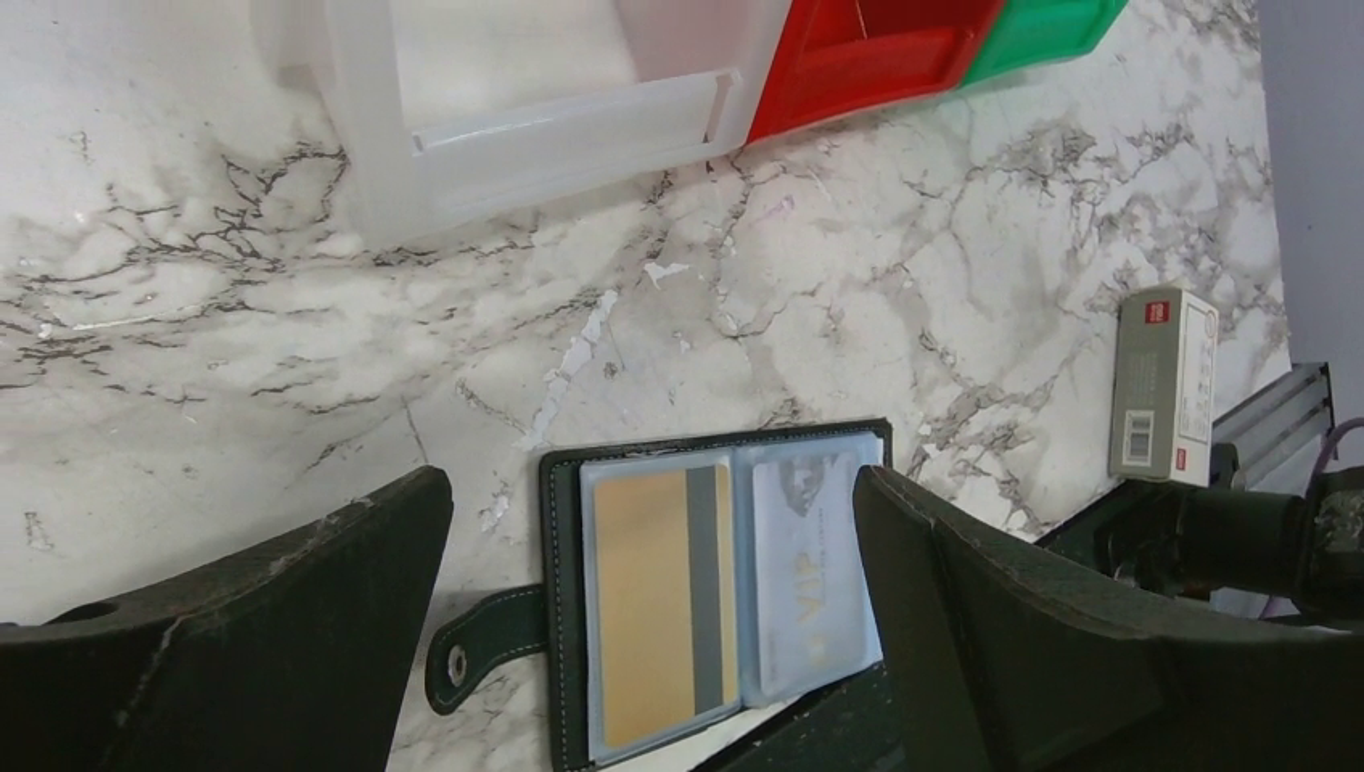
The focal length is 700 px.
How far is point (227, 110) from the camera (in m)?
0.172
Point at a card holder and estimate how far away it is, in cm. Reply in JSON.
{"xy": [698, 607], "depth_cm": 24.0}
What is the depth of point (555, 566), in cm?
21.2
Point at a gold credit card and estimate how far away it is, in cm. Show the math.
Pixel: (660, 534)
Edges: (657, 472), (674, 729)
Apparent size = sqrt((674 - 657)^2 + (729 - 472)^2) = 258 px
Actual size ≈ 8.8 cm
Depth = focal length * actual size / apparent size = 700 * 8.8 / 258 = 23.9 cm
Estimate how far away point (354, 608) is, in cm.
10.4
